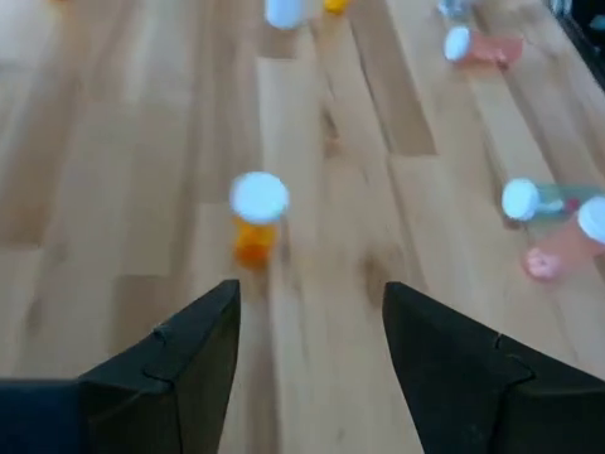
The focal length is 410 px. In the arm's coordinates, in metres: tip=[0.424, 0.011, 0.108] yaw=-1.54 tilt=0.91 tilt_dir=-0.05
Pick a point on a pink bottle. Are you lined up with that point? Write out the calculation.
Pink bottle: pixel (600, 227)
Going straight down, the gripper lands at: (280, 391)
Offset right in the picture: about 0.165 m
Offset up in the picture: about 0.072 m
Picture right, in the arm's axes = (cos(yaw), sin(yaw)) = (cos(-1.54), sin(-1.54)) = (0.031, -1.000)
Picture up, in the arm's axes = (-sin(yaw), cos(yaw)) = (1.000, 0.031)
Move = offset right * picture right + offset up * picture up = 0.165 * (0.031, -1.000) + 0.072 * (1.000, 0.031) = (0.077, -0.163) m
Target = tip + move = (0.424, 0.011) + (0.077, -0.163) = (0.501, -0.152) m
Length of the move = sqrt(0.077^2 + (-0.163)^2) = 0.180 m
Lined up (within 0.02 m)? 0.180 >= 0.02, so no
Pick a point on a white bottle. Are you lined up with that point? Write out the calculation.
White bottle: pixel (284, 23)
Going straight down, the gripper lands at: (280, 391)
Offset right in the picture: about 0.002 m
Offset up in the picture: about 0.298 m
Picture right, in the arm's axes = (cos(yaw), sin(yaw)) = (cos(-1.54), sin(-1.54)) = (0.031, -1.000)
Picture up, in the arm's axes = (-sin(yaw), cos(yaw)) = (1.000, 0.031)
Move = offset right * picture right + offset up * picture up = 0.002 * (0.031, -1.000) + 0.298 * (1.000, 0.031) = (0.298, 0.007) m
Target = tip + move = (0.424, 0.011) + (0.298, 0.007) = (0.722, 0.018) m
Length of the move = sqrt(0.298^2 + 0.007^2) = 0.298 m
Lined up (within 0.02 m)? 0.298 >= 0.02, so no
